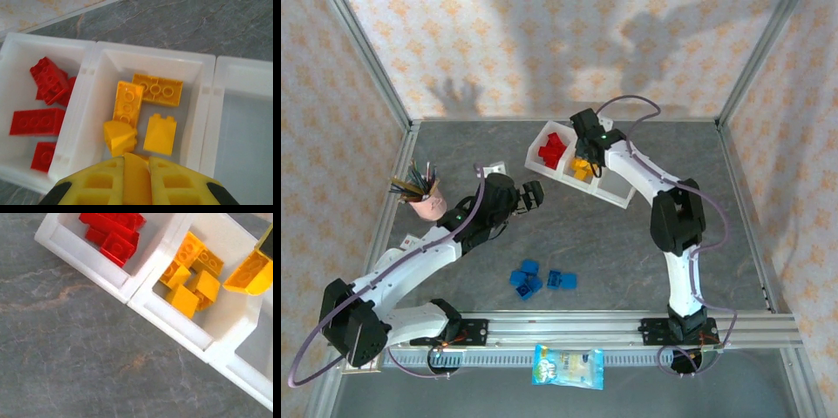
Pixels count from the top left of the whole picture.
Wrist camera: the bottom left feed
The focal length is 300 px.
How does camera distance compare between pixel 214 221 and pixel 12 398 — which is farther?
pixel 214 221

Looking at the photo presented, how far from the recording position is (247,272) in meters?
0.27

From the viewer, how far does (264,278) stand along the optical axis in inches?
9.98

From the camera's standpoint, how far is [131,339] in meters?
0.34

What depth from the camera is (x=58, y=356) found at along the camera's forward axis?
0.29m

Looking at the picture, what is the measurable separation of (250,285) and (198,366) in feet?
0.50

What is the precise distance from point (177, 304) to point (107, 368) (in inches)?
4.47

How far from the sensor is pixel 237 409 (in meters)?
0.38

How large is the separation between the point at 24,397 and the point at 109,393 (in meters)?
0.09

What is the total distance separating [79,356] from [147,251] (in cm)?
16.0

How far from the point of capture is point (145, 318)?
0.37m

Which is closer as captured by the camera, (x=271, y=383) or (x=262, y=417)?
(x=271, y=383)

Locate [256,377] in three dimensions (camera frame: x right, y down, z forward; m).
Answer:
(0.144, 0.075, 0.357)

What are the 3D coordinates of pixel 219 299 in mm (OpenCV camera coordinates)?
(112, -21, 411)

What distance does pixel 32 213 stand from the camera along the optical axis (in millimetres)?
350

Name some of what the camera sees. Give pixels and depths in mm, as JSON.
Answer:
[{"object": "white tray", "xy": [130, 292], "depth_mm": 322}, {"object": "yellow-orange brick", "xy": [248, 274], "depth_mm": 263}]

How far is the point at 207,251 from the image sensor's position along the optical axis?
437mm

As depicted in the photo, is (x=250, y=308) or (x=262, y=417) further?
(x=262, y=417)
